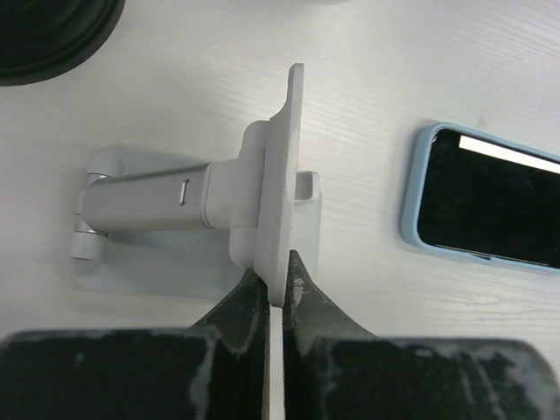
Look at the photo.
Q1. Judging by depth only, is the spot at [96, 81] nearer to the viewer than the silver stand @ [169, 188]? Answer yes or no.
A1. No

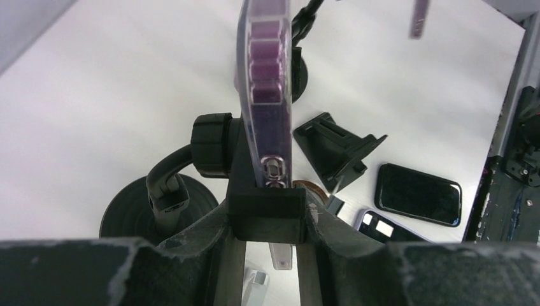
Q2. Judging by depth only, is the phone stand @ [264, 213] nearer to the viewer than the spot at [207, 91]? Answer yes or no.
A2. Yes

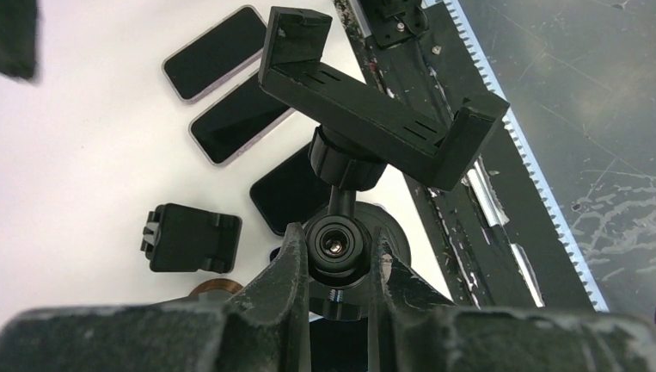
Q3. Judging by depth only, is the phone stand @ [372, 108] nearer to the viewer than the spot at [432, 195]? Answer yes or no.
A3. Yes

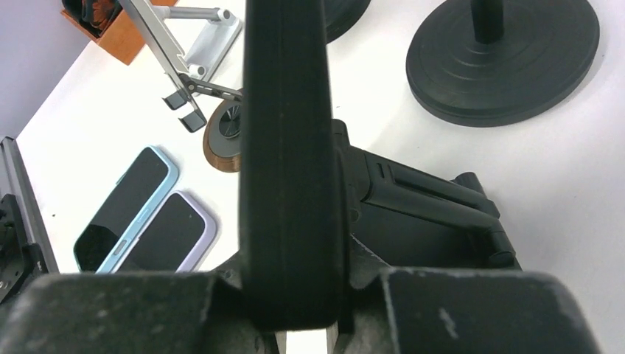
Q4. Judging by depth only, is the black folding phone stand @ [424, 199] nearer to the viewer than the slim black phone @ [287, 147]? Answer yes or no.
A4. No

